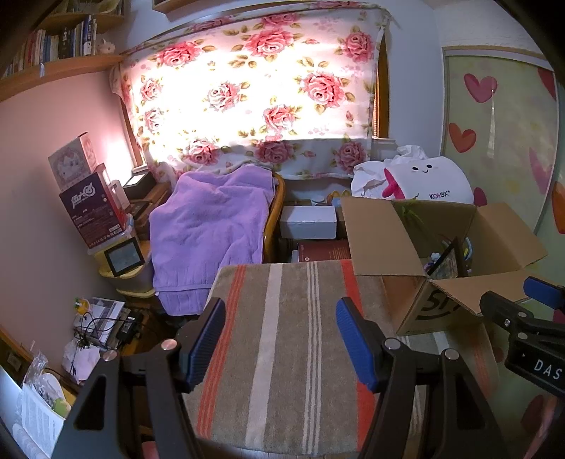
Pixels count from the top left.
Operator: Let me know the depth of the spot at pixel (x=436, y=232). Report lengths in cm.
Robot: 48.7
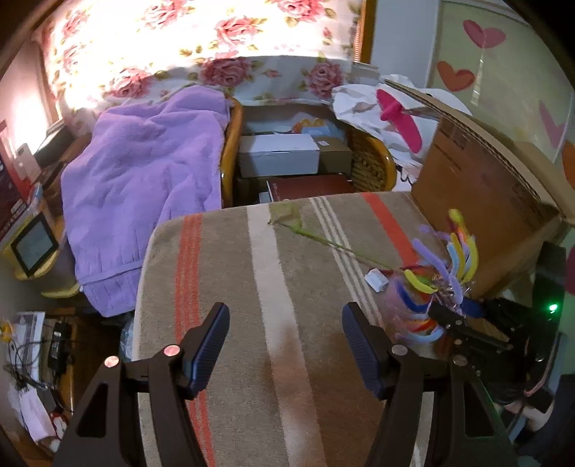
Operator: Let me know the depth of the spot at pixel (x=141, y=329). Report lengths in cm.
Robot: 19.8
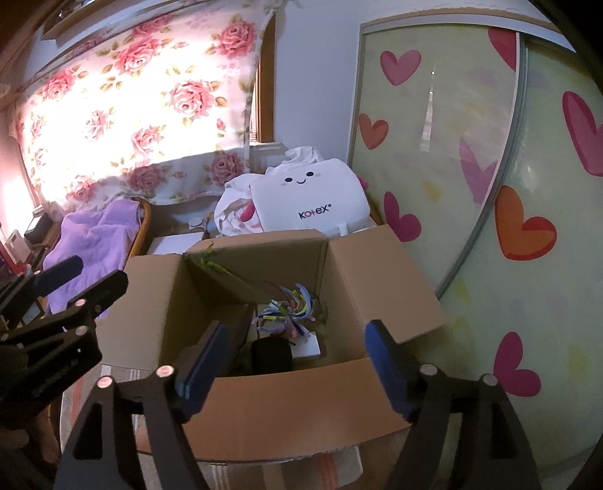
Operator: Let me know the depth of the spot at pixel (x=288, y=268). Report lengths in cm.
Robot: 49.0
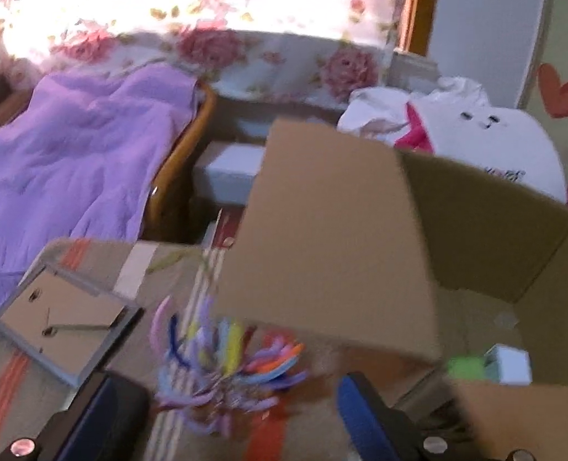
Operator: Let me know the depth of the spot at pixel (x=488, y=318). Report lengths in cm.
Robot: 41.8
